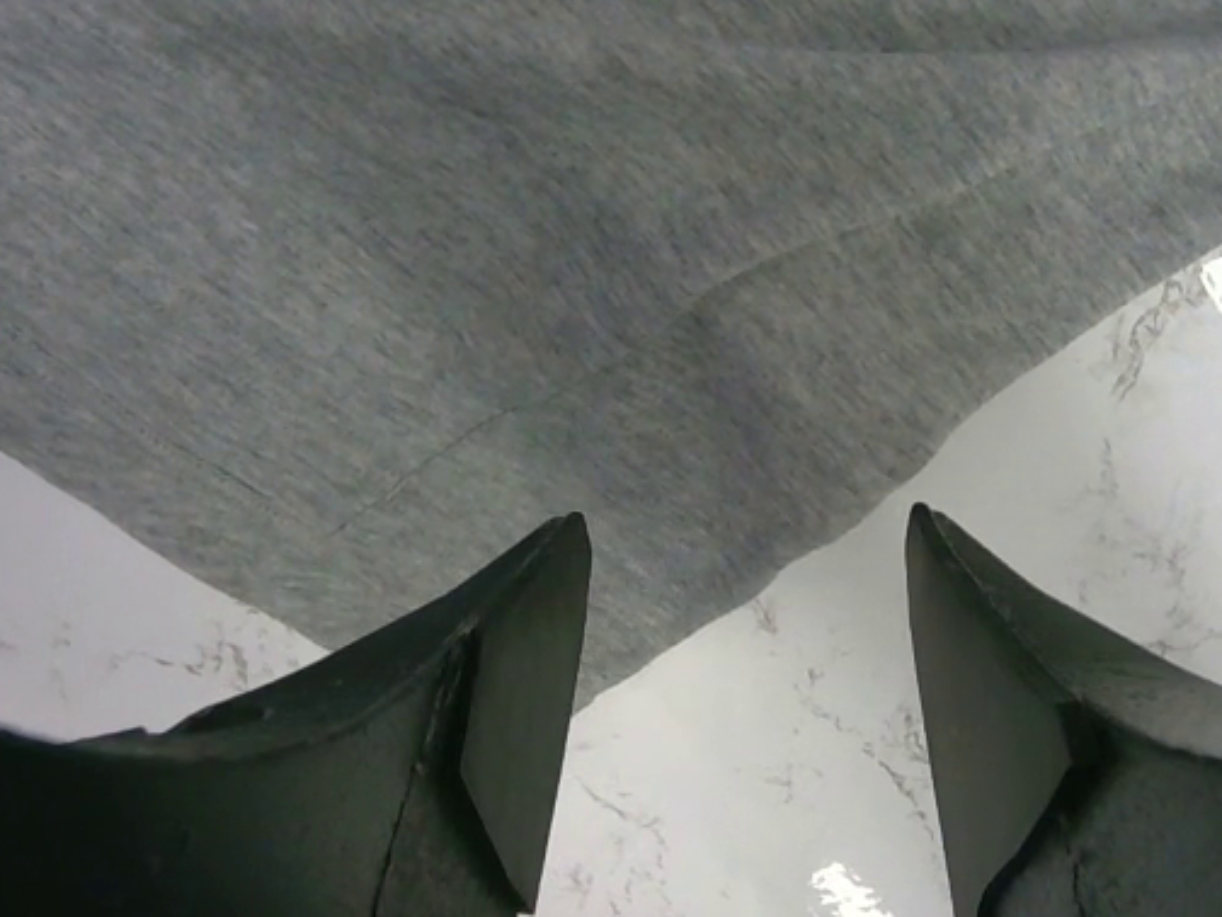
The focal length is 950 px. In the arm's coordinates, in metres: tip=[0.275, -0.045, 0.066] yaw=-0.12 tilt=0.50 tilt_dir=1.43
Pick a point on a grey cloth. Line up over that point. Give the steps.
Grey cloth: pixel (444, 188)
Going straight down, the gripper lands at: (743, 395)
Error right in the picture ≈ -0.058 m
Error up in the picture ≈ 0.045 m
Picture right, in the arm's axes = (cos(yaw), sin(yaw)) = (cos(-0.12), sin(-0.12)) = (0.993, -0.120)
Picture up, in the arm's axes = (-sin(yaw), cos(yaw)) = (0.120, 0.993)
Move = error right × picture right + error up × picture up = -0.058 × (0.993, -0.120) + 0.045 × (0.120, 0.993) = (-0.052, 0.052) m
Goal = tip + move = (0.275, -0.045) + (-0.052, 0.052) = (0.223, 0.007) m
Distance to move = √((-0.052)² + 0.052²) = 0.074 m
Lined up already (within 0.02 m)? 0.074 ≥ 0.02, so no
